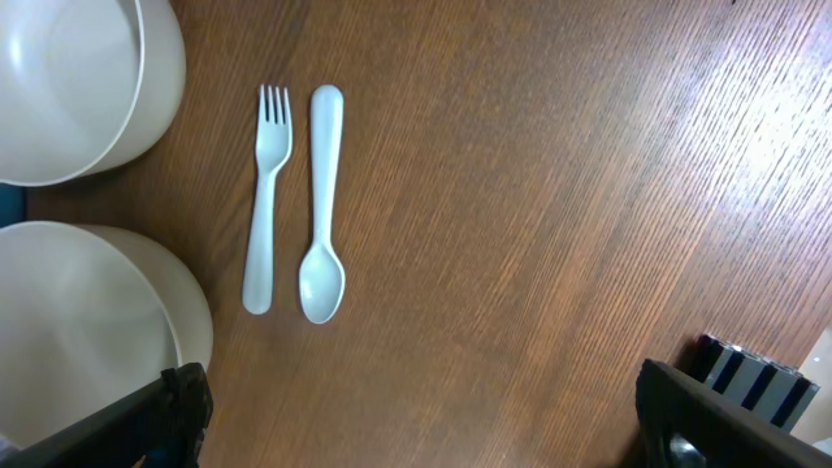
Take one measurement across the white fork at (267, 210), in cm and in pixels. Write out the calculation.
Actual size ≈ 16.2 cm
Opposite edges: (259, 314), (278, 87)
Size in pixels = √((278 − 259)² + (314 − 87)²) = 228 px
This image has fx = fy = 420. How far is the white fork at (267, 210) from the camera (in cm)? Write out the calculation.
Depth = focal length × actual size ÷ size in pixels = 420 × 16.2 ÷ 228 = 29.8 cm
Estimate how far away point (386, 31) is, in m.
0.27
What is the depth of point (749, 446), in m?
0.06
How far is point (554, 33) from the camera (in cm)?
25.9
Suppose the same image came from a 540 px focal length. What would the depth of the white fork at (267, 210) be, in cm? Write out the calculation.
Depth = focal length × actual size ÷ size in pixels = 540 × 16.2 ÷ 228 = 38.4 cm
